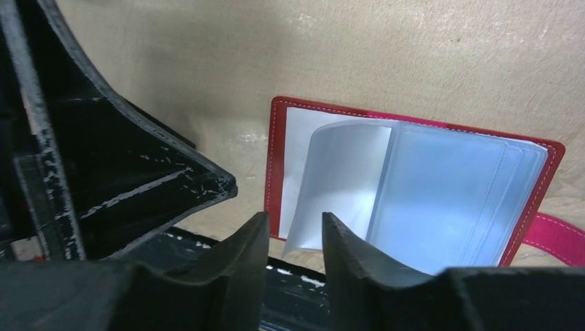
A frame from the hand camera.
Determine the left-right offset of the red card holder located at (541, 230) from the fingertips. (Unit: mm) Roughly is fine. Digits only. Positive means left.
-143
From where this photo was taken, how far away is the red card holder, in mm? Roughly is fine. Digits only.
172
